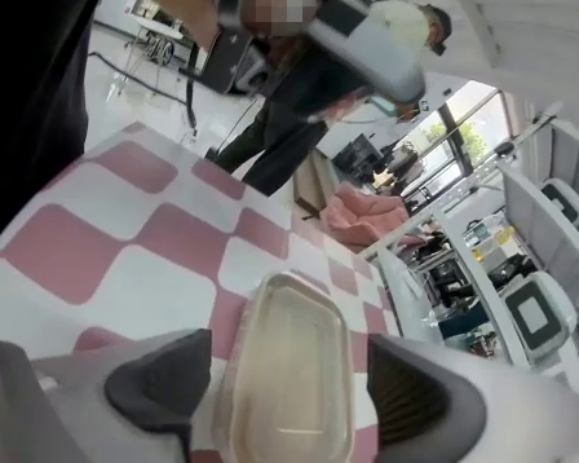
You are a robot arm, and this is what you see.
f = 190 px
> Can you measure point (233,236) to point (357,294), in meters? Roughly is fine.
0.27
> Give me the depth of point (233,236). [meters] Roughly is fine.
0.24
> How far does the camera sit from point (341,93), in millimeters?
135
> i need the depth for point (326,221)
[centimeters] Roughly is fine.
174
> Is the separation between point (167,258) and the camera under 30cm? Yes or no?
yes
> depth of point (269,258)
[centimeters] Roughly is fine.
26
